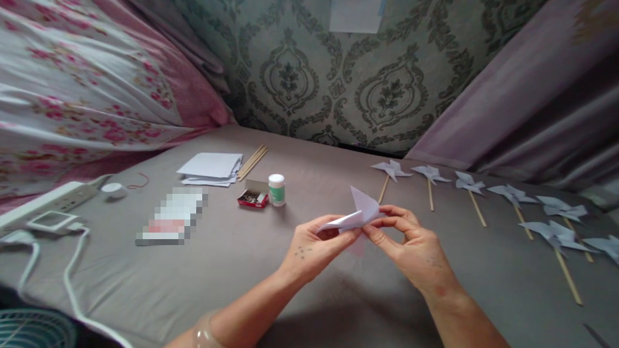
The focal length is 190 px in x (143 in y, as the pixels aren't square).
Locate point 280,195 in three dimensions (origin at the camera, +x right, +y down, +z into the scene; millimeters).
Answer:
(-57, 59, 383)

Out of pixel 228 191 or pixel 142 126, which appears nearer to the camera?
pixel 228 191

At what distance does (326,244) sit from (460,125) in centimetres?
59.1

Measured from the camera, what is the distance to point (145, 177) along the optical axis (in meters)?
0.459

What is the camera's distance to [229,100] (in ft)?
2.851

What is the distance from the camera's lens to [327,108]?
73.8cm

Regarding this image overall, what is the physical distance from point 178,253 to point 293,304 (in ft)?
0.686

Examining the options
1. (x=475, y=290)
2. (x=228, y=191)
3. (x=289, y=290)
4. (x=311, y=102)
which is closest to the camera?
(x=289, y=290)

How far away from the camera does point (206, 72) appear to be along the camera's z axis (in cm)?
62.9

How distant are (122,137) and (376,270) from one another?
2.238 feet

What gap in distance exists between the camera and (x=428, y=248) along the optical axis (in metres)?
0.194

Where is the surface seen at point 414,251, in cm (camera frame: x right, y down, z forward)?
(11.6, 11.3, 19.3)

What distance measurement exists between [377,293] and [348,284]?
0.046m

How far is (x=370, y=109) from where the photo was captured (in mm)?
685

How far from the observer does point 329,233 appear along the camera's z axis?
10.08 inches

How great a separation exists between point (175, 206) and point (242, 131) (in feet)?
1.584

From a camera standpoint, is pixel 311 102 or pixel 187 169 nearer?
pixel 187 169

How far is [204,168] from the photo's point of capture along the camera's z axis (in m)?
0.471

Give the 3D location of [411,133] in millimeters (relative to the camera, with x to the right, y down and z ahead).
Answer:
(366, -190, 692)

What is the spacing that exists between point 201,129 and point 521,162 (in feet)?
3.393

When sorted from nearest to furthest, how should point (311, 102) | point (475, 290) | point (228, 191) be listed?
point (475, 290) → point (228, 191) → point (311, 102)

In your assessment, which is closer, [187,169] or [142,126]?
[187,169]

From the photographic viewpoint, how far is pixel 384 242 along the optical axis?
8.24 inches
